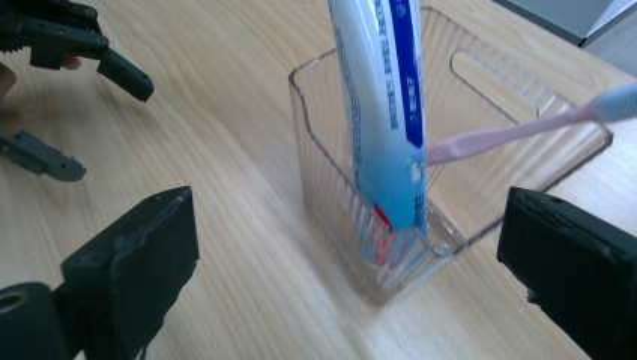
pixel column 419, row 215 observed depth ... 16.6 cm
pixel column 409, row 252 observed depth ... 13.8 cm
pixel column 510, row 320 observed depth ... 19.8 cm
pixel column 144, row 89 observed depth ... 25.8 cm
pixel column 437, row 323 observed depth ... 19.6 cm
